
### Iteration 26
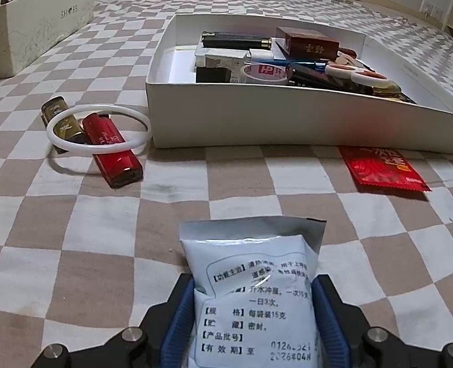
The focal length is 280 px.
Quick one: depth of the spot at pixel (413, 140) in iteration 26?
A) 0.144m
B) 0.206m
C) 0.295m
B)

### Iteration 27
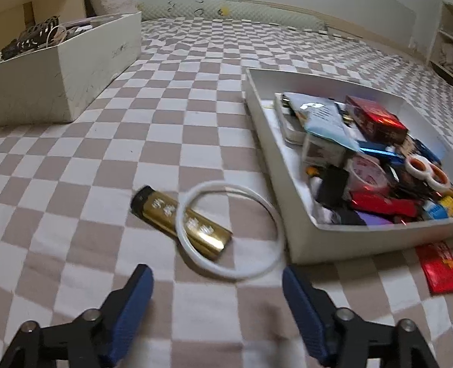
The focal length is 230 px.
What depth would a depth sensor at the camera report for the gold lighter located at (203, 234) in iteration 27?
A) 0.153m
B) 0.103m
A)
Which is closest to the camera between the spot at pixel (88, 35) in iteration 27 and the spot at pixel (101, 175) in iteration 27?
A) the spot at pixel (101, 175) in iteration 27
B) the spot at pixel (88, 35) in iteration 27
A)
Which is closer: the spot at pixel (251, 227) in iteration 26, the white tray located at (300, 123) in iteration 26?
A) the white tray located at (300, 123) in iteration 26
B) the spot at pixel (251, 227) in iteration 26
B)
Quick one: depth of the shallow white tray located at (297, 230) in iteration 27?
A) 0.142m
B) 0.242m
A)
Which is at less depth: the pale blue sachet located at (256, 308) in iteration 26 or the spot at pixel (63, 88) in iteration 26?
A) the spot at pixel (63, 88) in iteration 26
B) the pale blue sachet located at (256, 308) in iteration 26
B)
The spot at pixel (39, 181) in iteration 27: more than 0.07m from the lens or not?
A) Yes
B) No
A)
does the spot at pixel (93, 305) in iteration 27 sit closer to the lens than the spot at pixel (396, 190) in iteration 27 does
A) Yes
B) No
A)
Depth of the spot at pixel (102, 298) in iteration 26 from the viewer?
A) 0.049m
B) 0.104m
B)
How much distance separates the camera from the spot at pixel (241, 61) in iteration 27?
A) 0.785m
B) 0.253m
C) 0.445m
C)
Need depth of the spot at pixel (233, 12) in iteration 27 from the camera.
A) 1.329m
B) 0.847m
B)
